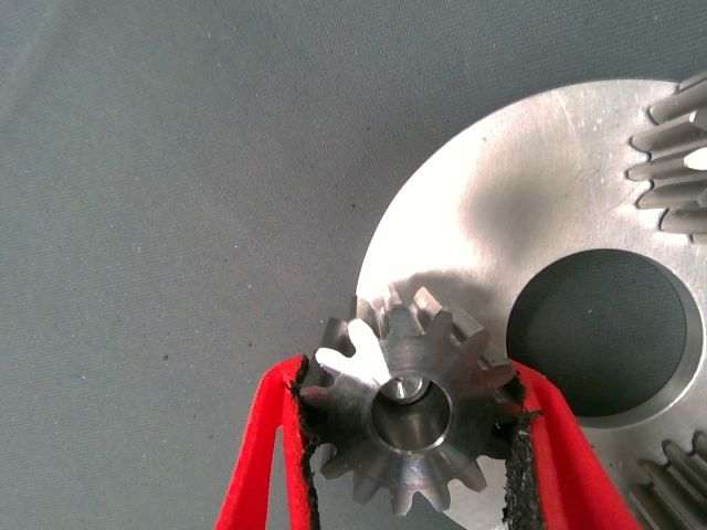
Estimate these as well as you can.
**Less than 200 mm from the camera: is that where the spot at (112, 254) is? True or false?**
true

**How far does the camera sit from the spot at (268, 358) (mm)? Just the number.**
134

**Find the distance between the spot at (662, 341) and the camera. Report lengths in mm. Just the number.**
117

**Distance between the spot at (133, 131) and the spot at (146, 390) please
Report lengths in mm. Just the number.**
83

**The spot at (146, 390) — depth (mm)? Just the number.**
141

